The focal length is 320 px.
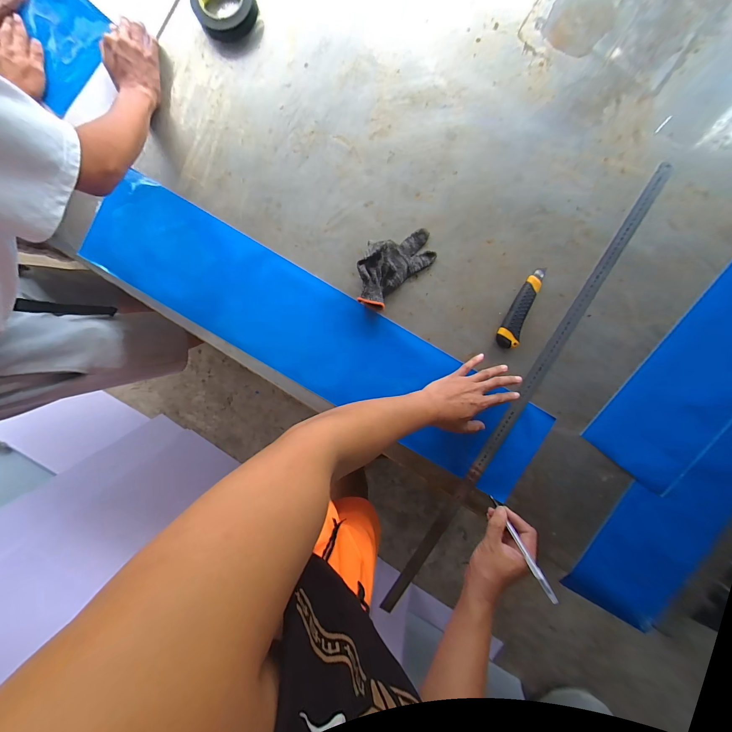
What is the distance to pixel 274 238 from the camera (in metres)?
0.609

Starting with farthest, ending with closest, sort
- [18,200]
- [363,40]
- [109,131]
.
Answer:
[363,40] > [109,131] > [18,200]

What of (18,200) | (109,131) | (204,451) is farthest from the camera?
(204,451)

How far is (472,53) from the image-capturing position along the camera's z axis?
0.566 metres

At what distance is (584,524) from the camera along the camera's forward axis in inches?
24.99

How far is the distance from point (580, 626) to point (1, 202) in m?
2.208

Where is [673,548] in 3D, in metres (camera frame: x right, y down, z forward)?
(0.627, 0.372, 0.645)

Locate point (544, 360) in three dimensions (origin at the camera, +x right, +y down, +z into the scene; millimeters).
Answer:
(343, -11, 606)

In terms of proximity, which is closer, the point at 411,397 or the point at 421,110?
the point at 411,397

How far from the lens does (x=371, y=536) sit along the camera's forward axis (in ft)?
2.448

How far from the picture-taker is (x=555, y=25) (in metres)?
0.557

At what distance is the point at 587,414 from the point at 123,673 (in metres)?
0.733

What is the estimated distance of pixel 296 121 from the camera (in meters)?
0.585

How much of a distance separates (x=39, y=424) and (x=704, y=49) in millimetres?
2025

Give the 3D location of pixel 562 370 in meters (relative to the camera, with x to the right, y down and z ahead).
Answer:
(0.377, 0.009, 0.605)

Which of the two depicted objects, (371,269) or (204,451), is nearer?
(371,269)

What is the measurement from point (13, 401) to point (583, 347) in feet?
3.391

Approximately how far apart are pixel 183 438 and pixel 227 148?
3.823 ft

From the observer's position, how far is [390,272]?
0.589 meters

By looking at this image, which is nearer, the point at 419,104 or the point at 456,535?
the point at 419,104

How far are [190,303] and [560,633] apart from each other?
6.639ft

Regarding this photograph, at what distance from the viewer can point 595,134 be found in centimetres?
56.5

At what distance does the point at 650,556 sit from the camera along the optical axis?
0.652m
